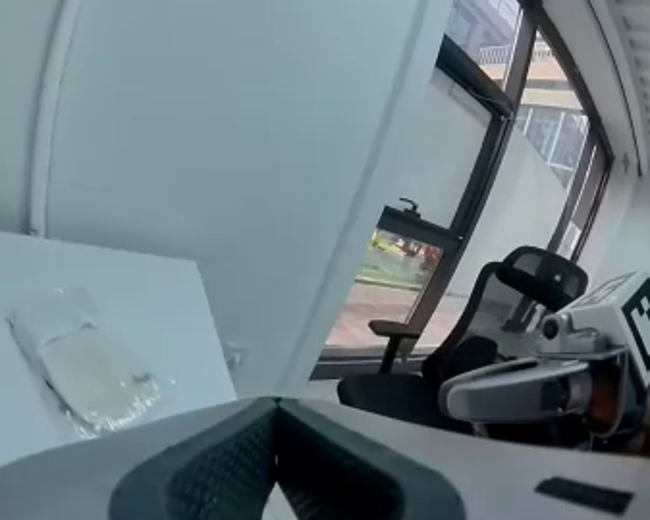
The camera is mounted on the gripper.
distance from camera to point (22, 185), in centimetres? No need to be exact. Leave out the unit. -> 47
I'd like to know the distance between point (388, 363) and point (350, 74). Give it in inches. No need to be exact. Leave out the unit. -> 42
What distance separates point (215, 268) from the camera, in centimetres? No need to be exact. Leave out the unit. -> 83
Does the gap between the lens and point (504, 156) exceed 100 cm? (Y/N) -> Y.
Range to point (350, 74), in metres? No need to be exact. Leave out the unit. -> 0.79
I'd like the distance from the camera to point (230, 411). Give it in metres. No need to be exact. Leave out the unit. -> 0.09
